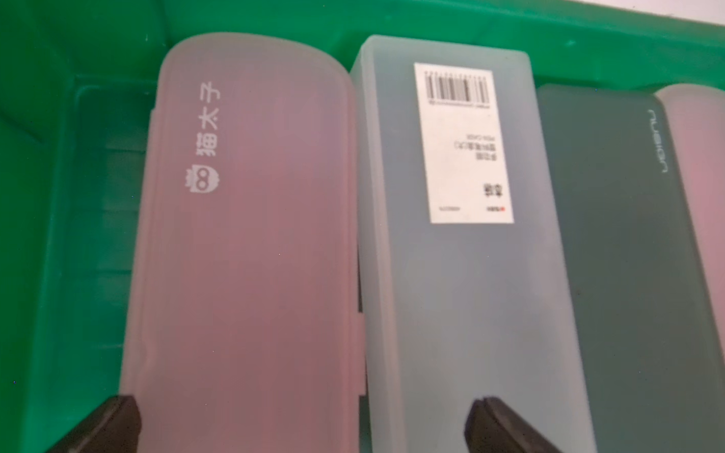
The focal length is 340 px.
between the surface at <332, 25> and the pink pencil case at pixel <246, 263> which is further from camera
surface at <332, 25>
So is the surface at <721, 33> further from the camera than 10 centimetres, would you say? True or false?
True.
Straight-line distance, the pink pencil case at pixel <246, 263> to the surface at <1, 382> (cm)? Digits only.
9.6
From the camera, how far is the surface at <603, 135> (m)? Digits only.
0.170
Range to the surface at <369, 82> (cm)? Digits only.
12.6
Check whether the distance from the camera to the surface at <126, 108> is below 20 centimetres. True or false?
True.
